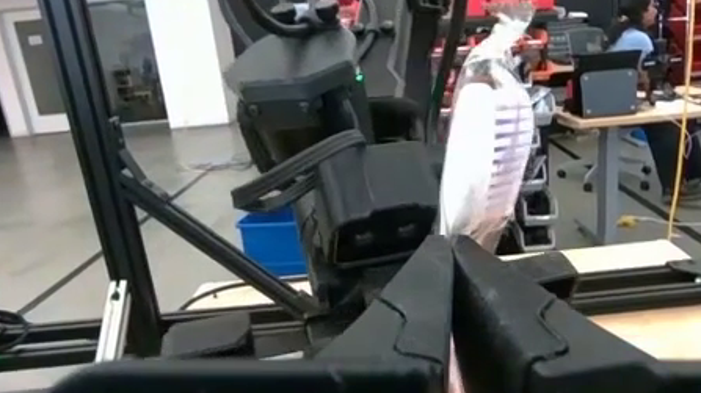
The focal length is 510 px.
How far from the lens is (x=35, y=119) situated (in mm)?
5144

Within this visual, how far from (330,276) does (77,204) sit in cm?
431.7

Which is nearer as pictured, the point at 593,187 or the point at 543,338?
the point at 543,338

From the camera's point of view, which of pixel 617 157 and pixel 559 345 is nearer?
pixel 559 345

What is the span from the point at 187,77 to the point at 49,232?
2138 mm

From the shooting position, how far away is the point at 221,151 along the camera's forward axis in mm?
4870

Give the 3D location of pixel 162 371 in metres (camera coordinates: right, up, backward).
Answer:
(-0.013, -0.012, -0.037)

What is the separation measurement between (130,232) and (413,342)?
605 mm

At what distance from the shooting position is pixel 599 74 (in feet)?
6.392

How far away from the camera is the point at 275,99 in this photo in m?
0.237

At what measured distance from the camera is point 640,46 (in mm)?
2265

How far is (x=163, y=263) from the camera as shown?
9.749 ft

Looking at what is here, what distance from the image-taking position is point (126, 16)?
4885 mm

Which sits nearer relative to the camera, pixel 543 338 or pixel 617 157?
pixel 543 338

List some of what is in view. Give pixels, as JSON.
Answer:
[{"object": "clear wrapper", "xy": [488, 151]}]

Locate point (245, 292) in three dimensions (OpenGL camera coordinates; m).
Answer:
(-0.152, -0.140, -0.770)

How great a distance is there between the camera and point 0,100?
506.7 centimetres

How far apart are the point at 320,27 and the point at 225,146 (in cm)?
488.5
